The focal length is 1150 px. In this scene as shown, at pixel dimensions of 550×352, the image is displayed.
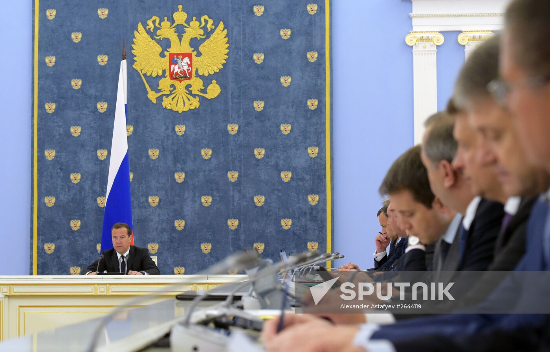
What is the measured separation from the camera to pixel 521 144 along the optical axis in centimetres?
223

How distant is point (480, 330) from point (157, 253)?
13977 mm

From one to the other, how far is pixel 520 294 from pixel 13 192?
47.8ft

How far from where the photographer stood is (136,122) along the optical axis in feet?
53.9

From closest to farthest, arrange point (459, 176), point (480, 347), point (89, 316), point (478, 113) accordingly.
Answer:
1. point (480, 347)
2. point (478, 113)
3. point (459, 176)
4. point (89, 316)

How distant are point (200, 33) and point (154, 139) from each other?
1677mm

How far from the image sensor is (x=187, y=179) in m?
16.3

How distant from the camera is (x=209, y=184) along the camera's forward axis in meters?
16.3

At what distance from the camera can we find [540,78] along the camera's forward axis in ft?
6.01

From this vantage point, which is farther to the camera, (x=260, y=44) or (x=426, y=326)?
(x=260, y=44)

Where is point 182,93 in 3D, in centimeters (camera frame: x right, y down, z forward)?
(-133, -118, 1648)

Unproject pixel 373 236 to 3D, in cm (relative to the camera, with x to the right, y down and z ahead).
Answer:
(140, 86, 1630)

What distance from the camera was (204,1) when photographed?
1661 cm

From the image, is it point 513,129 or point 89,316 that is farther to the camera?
point 89,316

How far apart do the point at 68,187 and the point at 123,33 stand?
2361 millimetres

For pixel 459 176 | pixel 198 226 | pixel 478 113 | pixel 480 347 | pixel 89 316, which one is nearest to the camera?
pixel 480 347

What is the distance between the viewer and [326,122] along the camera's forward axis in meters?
16.2

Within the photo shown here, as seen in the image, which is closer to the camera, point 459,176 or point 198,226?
point 459,176

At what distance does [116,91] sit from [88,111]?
0.51m

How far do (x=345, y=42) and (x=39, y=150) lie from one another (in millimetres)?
4664

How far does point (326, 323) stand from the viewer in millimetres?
2686

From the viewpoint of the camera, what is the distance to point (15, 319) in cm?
1018

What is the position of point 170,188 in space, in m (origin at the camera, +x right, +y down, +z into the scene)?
(-1.49, 0.18, 16.28)
